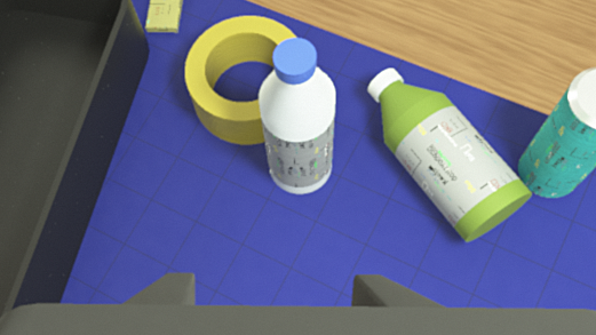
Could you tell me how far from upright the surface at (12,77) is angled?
90°

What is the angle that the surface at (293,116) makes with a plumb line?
25°

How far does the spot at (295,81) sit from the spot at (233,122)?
6in

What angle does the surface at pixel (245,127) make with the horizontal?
90°

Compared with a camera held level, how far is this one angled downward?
65°

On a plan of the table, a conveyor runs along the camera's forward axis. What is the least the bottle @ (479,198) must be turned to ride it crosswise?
56°

